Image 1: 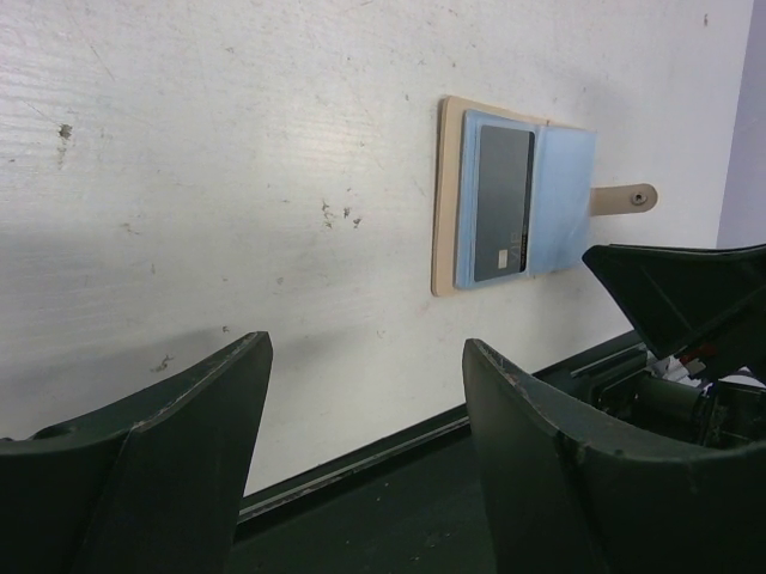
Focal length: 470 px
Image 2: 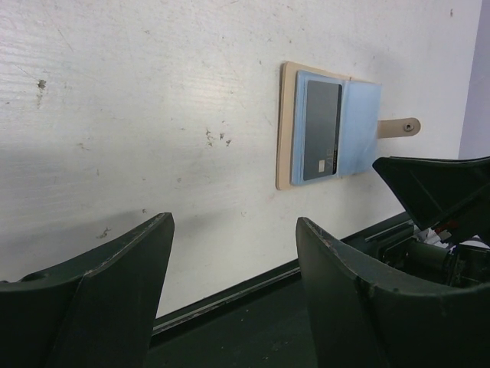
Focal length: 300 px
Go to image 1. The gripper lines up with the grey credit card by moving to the right.
